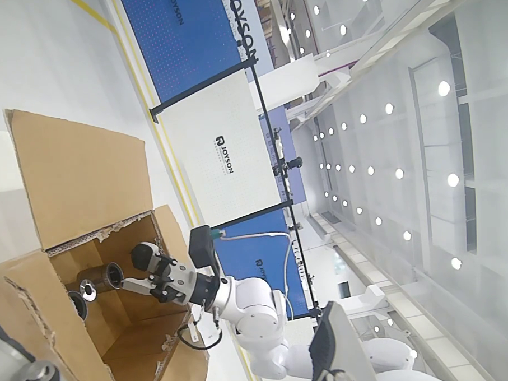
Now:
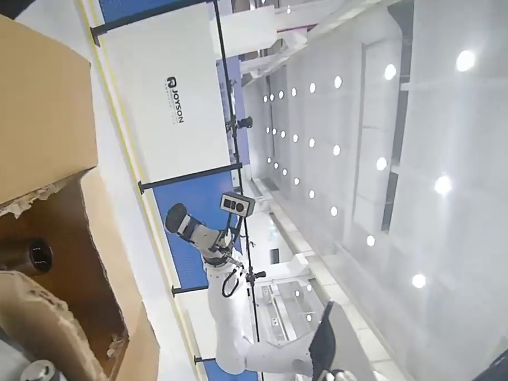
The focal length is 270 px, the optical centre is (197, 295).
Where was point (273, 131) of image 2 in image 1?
[327, 166]
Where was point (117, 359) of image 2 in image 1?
[168, 352]
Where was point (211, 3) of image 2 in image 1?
[249, 68]
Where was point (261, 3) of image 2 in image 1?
[301, 54]
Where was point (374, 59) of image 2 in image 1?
[424, 80]
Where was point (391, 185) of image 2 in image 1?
[469, 201]
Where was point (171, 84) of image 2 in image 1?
[219, 142]
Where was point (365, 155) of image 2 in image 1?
[433, 174]
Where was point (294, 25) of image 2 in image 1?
[335, 66]
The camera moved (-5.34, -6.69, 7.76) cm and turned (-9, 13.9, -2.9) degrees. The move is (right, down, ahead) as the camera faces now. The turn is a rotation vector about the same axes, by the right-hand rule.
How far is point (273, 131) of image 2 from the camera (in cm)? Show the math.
Same point in image 1: (327, 166)
Lens distortion: small
With the camera's turn undone = (327, 166) rotated by (9, -13.9, 2.9) degrees = (268, 129)
Shift in x = 268 - 273 = -5 px, too small to triangulate
Depth ~ 708.2 cm
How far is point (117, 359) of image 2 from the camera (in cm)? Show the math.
Same point in image 1: (168, 352)
Lens distortion: small
With the camera's turn undone = (168, 352) rotated by (9, -13.9, 2.9) degrees = (98, 307)
Shift in y = 307 - 359 = -52 px
Pixels from centre = 307 - 295 = 12 px
Depth = (focal length * move down - pixels from centre * move ahead) / shift = (270 * (-6.69) - 12 * 7.76) / (-52) = (-1806.3 - 93.12) / (-52) = -1899.42 / (-52) = 36.5 cm
